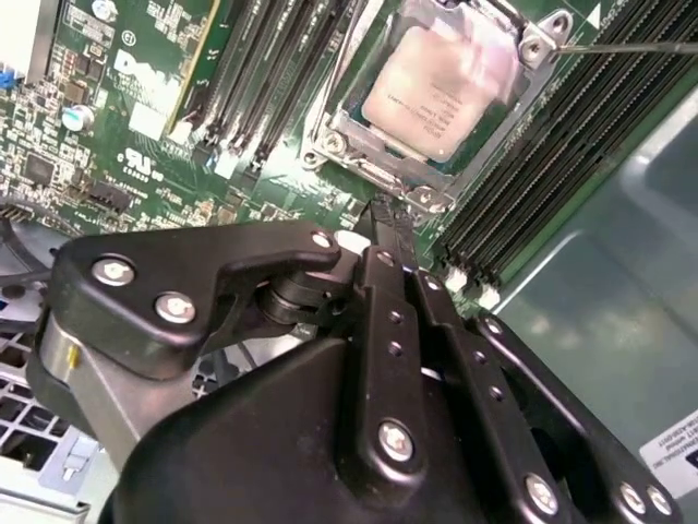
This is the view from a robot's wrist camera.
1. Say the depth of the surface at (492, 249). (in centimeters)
21.0 centimeters
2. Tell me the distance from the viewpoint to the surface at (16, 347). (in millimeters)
220 millimeters
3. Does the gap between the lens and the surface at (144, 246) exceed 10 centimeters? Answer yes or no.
no
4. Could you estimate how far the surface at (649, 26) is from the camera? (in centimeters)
16.0 centimeters
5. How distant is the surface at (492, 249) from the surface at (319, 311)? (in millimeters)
126 millimeters
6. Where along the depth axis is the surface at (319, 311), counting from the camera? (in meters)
0.112 meters
